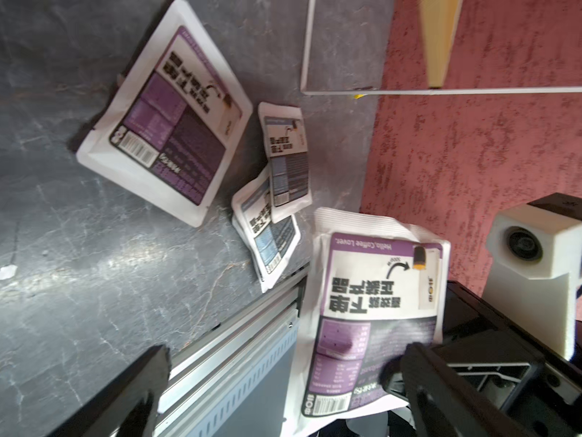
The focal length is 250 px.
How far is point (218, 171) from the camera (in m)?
0.218
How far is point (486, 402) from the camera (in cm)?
6.5
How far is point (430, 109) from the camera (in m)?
0.652
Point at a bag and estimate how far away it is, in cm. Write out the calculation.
Pixel: (374, 296)
Opposite edges: (356, 416), (387, 217)
Size in pixels = √((387 − 356)² + (416 − 217)²) = 201 px
True size ≈ 10.7 cm
Distance = focal length × true size ÷ size in pixels = 250 × 10.7 ÷ 201 = 13.3 cm
